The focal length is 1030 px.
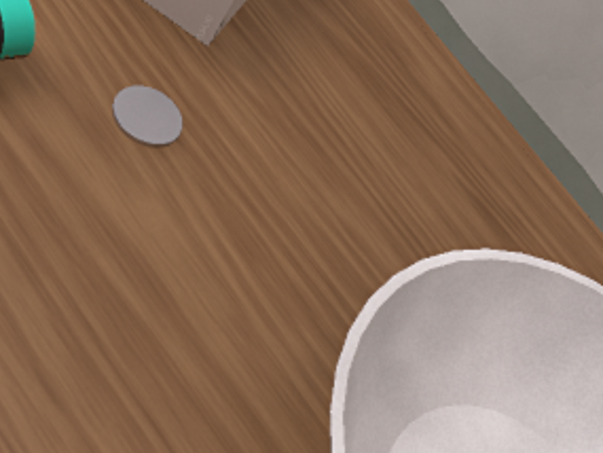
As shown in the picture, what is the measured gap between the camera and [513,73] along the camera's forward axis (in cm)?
67.9

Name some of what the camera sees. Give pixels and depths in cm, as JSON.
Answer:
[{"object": "coin", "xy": [147, 117], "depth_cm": 29.0}]

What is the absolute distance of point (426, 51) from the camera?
373mm

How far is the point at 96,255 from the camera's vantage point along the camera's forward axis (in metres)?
0.257

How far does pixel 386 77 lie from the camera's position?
1.163 ft

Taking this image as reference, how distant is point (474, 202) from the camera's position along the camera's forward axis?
0.339 metres

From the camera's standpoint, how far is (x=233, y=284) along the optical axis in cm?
27.3

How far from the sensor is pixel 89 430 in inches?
9.00
